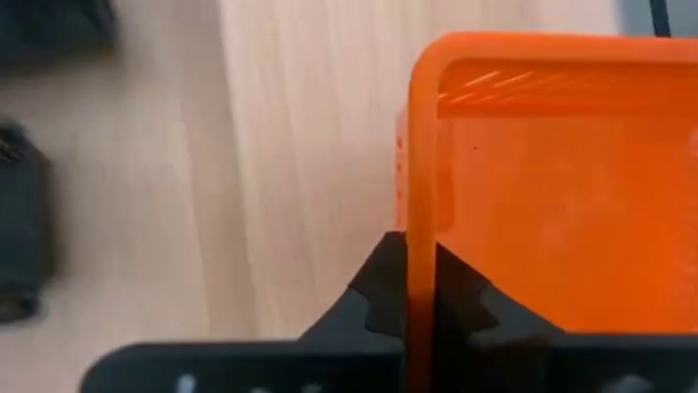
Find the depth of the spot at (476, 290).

2.9in.

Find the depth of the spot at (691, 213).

7.2in.

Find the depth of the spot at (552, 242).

7.2in.

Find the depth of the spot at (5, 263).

10.6in.

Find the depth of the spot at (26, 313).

10.7in.

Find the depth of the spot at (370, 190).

12.9in.

